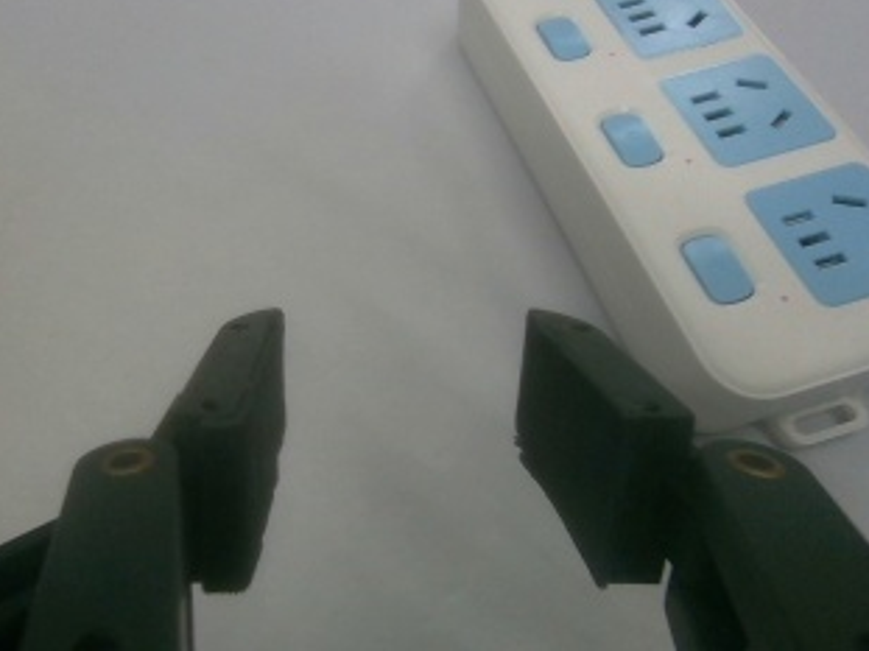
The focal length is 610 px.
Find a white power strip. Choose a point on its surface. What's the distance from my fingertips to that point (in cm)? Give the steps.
Where the fingertips would meet: pixel (396, 350), depth ≈ 11.2 cm
White power strip: pixel (755, 238), depth ≈ 14.3 cm
Ahead = object depth - fingertip depth = 14.3 - 11.2 = 3.1 cm
Right of the fingertips ≈ 8.8 cm
Down from the fingertips ≈ -2.5 cm
Straight-line distance = √(ahead² + right² + down²) = √(3.1² + 8.8² + (-2.5)²) = 9.7 cm
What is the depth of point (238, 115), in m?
0.210
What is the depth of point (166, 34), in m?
0.230
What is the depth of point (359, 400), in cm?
16.2
